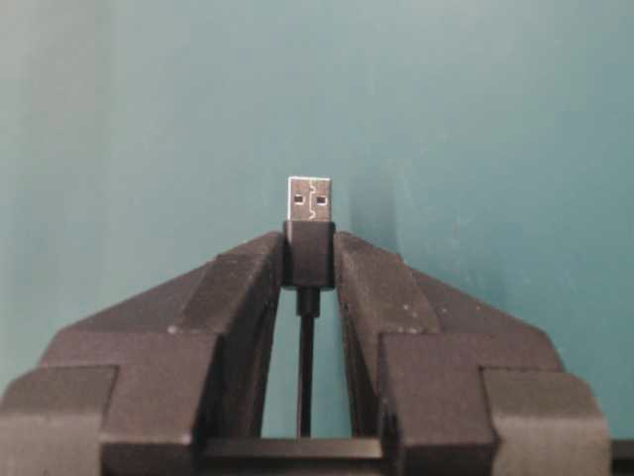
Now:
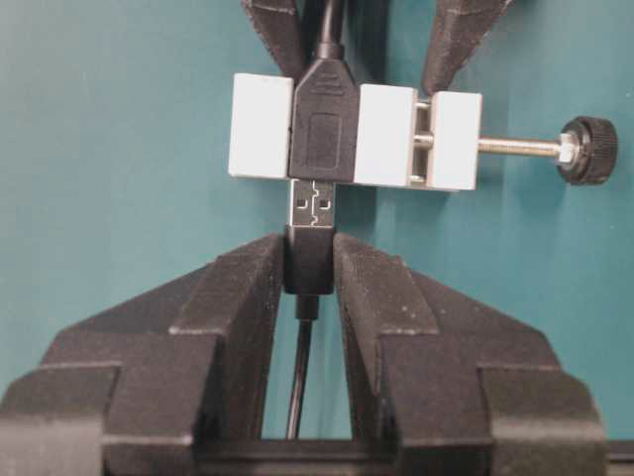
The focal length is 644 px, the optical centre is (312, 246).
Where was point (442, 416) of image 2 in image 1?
on the gripper
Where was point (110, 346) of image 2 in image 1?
on the gripper
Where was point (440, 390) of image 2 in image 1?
on the gripper
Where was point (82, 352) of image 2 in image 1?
on the gripper
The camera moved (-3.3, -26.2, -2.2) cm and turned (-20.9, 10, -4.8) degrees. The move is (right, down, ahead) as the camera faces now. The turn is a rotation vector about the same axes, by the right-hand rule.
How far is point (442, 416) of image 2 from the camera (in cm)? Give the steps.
In image 1: it moves with the camera, so can't triangulate
Depth by eye ≈ 7.3 cm
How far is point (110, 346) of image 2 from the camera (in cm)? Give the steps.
In image 1: it moves with the camera, so can't triangulate
Depth by eye ≈ 8.4 cm
